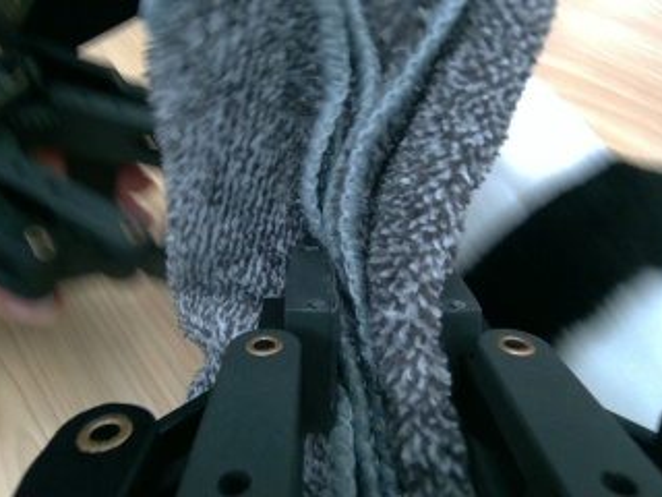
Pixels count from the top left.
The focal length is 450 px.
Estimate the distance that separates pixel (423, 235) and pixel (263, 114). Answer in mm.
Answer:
Taking depth into account, pixel (423, 235) and pixel (263, 114) are 42 millimetres apart.
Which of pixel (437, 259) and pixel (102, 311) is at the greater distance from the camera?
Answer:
In this photo, of pixel (437, 259) and pixel (102, 311), the more distant one is pixel (102, 311).
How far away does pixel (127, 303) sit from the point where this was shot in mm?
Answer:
Looking through the camera, pixel (127, 303) is about 225 millimetres away.
